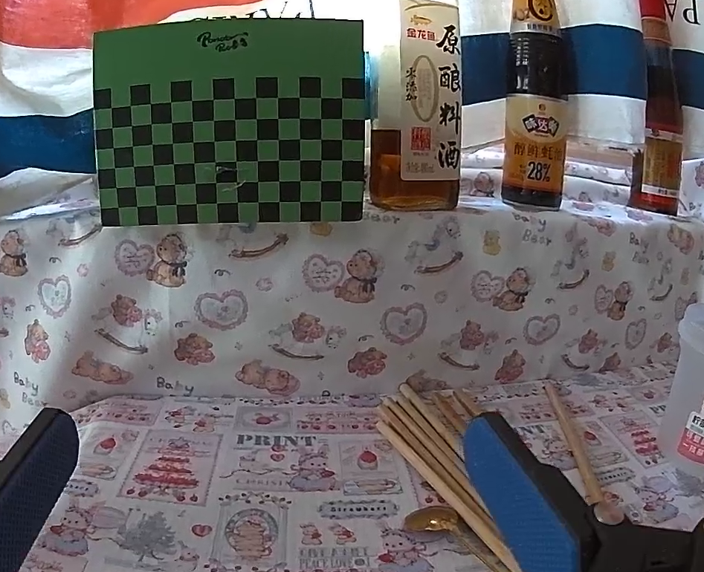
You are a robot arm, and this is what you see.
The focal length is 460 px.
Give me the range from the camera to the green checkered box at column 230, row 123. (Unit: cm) 25.6 centimeters
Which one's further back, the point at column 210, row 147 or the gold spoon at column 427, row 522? the point at column 210, row 147
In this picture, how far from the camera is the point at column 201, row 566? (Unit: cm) 18.2 centimeters
